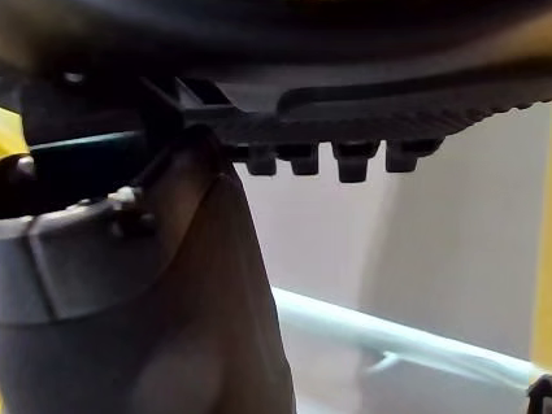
Q: From the camera's point of view, is the point at x=256, y=308 or the point at x=38, y=218 farther away? Answer in JSON.
A: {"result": "point at x=256, y=308"}
Q: How far away from the viewer does the point at x=520, y=90 sit (inches)? Answer in JSON.
A: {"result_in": 2.4}
Q: Say which is more distant from the camera: the point at x=394, y=391 or the point at x=29, y=178. Answer in JSON.
A: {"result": "point at x=394, y=391"}
Q: Between the point at x=316, y=110 and the point at x=27, y=286, what's closest to the camera? Answer in JSON.
A: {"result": "point at x=27, y=286"}
Q: What's the length of the vector from the point at x=38, y=218 to the point at x=256, y=308 (inches)? Answer in JSON.
A: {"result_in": 1.5}
Q: The point at x=29, y=178 and the point at x=520, y=90: distance (inches)? Answer in JSON.
A: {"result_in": 3.1}
